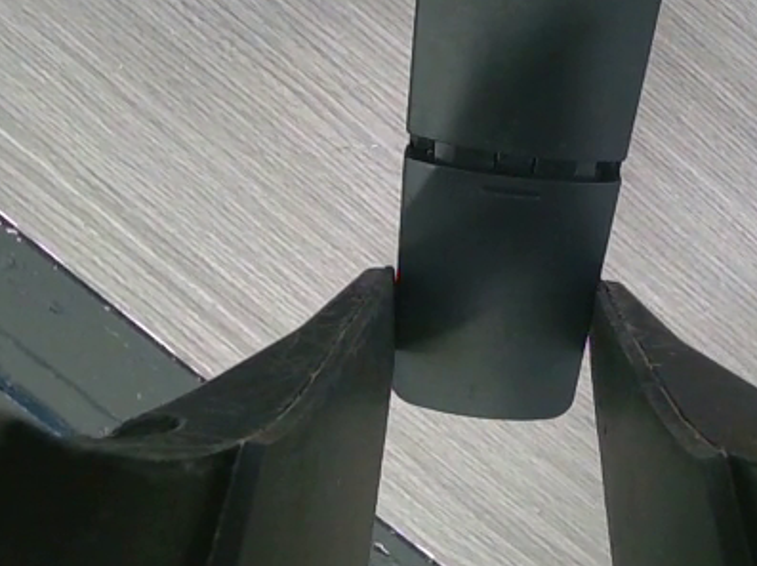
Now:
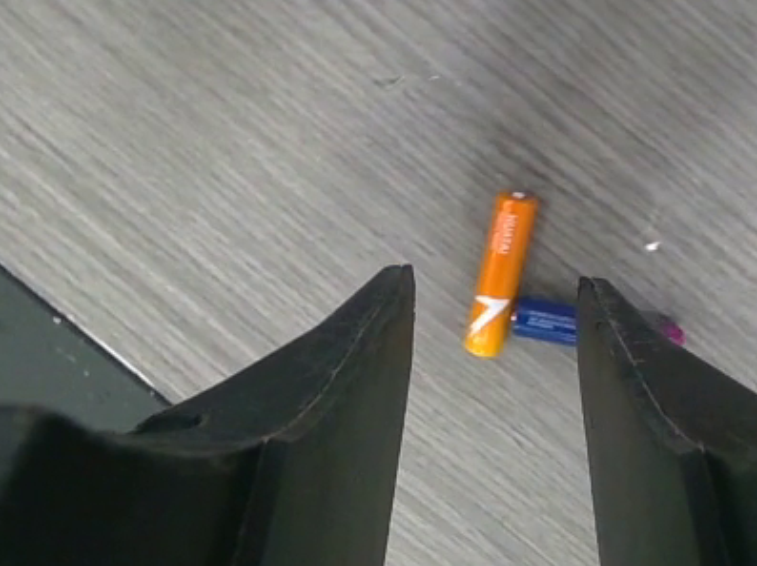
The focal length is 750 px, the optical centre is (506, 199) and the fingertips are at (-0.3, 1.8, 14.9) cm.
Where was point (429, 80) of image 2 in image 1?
[371, 148]
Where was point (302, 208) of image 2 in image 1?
[284, 230]
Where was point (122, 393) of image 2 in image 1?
[152, 359]
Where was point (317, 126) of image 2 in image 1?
[296, 176]
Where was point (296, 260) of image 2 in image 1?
[280, 264]
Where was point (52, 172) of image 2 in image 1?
[108, 204]
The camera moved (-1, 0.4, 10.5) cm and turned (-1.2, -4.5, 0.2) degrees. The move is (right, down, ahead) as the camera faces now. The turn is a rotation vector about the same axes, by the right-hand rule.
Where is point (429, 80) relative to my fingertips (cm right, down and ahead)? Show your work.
Match in image 1: (371, 148)
Lens distortion: small
With the camera's turn undone = (371, 148) rotated by (1.2, 4.5, -0.2) degrees = (431, 133)
Disparity in y = 133 - 80 = 53 px
Pixels from centre = 133 - 199 = -66 px
Depth = (focal length * move down - pixels from centre * move ahead) / disparity = (750 * 0.4 - (-66) * 10.5) / 53 = (300 - (-693)) / 53 = 993 / 53 = 18.7 cm
Right of the camera = (x - centre x) * depth / focal length = (429 - 506) * 18.7 / 750 = -1.9 cm
Down from the camera = (y - centre y) * depth / focal length = (80 - 199) * 18.7 / 750 = -3.0 cm
Offset = (right, down, depth) - fingertips = (-1.9, -3.0, 18.7) - (-0.3, 1.8, 14.9) = (-1.6, -4.8, 3.8) cm
Would closing now pinch that exact spot? no
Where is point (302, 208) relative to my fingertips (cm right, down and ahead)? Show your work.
Match in image 1: (284, 230)
Lens distortion: small
With the camera's turn undone = (284, 230) rotated by (1.2, 4.5, -0.2) degrees = (347, 214)
Disparity in x = 347 - 302 = 45 px
Pixels from centre = 347 - 506 = -159 px
Depth = (focal length * move right - pixels from centre * move ahead) / disparity = (750 * (-1) - (-159) * 10.5) / 45 = (-750 - (-1669.5)) / 45 = 919.5 / 45 = 20.4 cm
Right of the camera = (x - centre x) * depth / focal length = (302 - 506) * 20.4 / 750 = -5.5 cm
Down from the camera = (y - centre y) * depth / focal length = (208 - 199) * 20.4 / 750 = 0.2 cm
Offset = (right, down, depth) - fingertips = (-5.5, 0.2, 20.4) - (-0.3, 1.8, 14.9) = (-5.2, -1.6, 5.5) cm
Would closing now pinch that exact spot? no
